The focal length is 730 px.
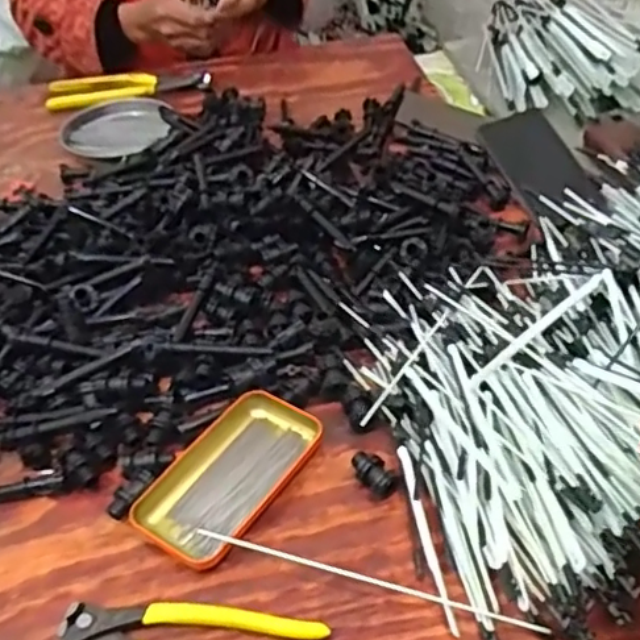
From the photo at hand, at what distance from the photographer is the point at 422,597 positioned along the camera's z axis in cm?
46.2

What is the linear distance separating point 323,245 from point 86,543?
0.355 m

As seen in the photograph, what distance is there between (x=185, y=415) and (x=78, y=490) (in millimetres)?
98

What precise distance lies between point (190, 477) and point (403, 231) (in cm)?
31.8

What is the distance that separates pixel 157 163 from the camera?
851mm

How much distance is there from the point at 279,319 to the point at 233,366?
0.067 m

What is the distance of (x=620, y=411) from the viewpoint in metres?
0.496

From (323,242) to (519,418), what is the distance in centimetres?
29.2

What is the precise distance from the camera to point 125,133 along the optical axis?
93.2cm

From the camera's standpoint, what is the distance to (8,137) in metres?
1.024

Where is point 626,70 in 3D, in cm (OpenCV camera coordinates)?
(38.0, -30.5, 92.0)

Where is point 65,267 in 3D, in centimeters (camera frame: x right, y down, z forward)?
(-23.5, -4.5, 72.0)

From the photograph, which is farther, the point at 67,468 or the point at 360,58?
the point at 360,58

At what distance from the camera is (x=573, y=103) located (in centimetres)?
93.1

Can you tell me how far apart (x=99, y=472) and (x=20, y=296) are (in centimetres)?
20.9

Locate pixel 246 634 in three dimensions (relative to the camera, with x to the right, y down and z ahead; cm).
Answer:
(-4.8, 20.7, 46.6)

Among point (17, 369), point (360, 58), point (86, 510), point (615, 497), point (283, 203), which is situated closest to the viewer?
point (615, 497)

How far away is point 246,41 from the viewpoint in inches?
54.04

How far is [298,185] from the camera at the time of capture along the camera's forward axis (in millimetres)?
767

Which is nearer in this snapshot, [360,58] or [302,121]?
[302,121]

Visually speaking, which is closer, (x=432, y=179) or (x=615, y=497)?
(x=615, y=497)

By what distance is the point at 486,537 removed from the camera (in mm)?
450

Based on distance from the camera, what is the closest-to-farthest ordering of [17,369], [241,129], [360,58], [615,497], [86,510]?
[615,497] < [86,510] < [17,369] < [241,129] < [360,58]
